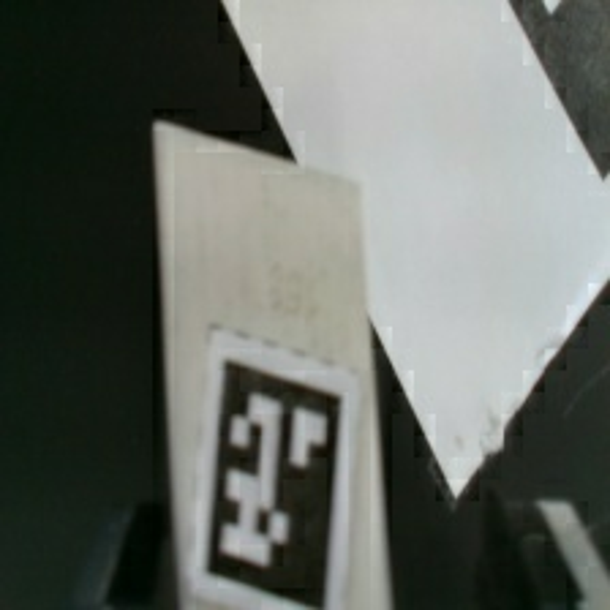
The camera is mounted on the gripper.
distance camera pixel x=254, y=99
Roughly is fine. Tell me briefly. 109 millimeters from the camera.
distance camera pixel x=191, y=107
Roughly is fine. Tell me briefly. 111 millimeters from the camera.
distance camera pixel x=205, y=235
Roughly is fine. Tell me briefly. 75 millimeters from the camera.
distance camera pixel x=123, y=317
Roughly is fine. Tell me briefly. 112 millimeters from the camera.
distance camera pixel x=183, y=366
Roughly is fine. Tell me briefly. 74 millimeters from the camera.
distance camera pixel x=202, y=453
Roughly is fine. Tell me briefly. 74 millimeters from the camera.
